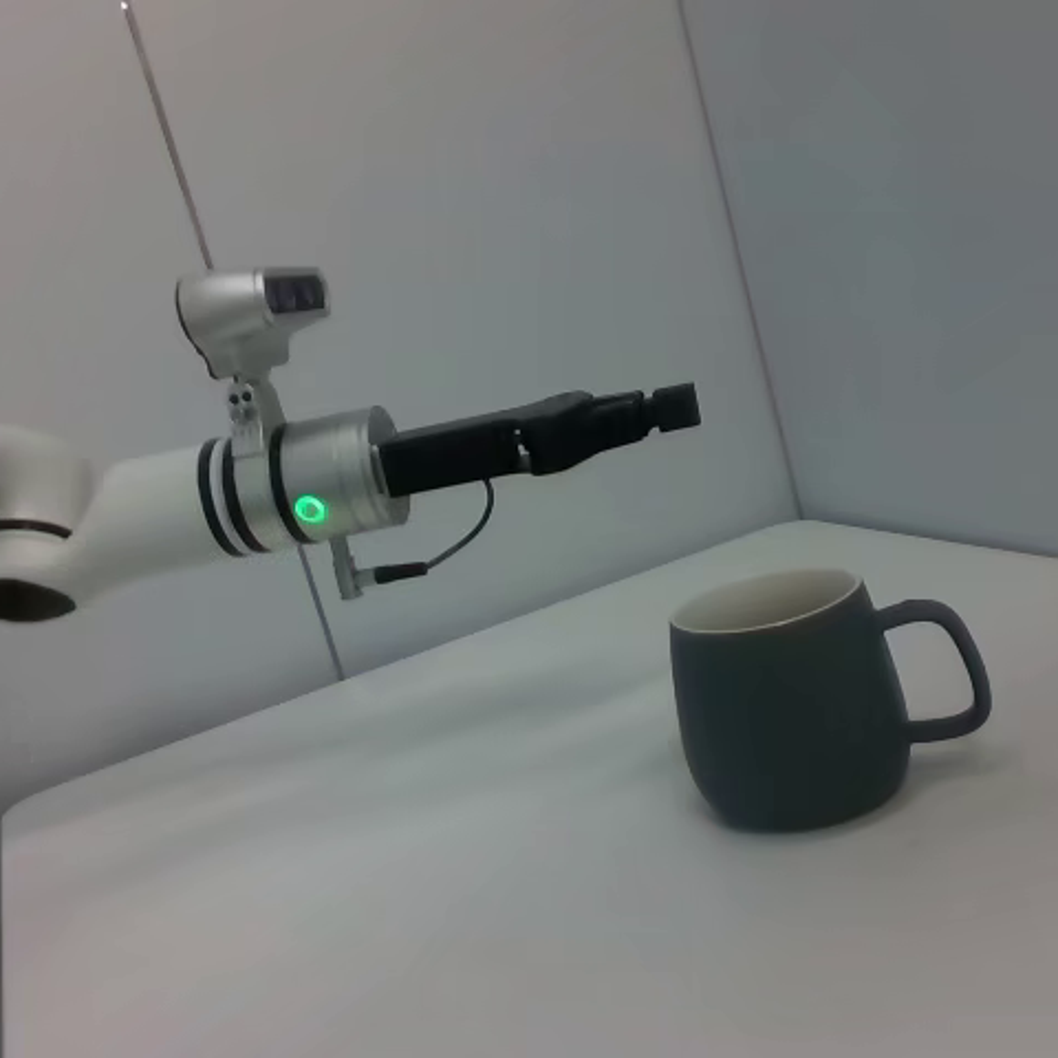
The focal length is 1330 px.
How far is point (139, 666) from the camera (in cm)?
87.8
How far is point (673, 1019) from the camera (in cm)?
43.3
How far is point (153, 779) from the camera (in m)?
0.812
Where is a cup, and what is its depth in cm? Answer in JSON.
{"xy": [799, 728], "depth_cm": 52.1}
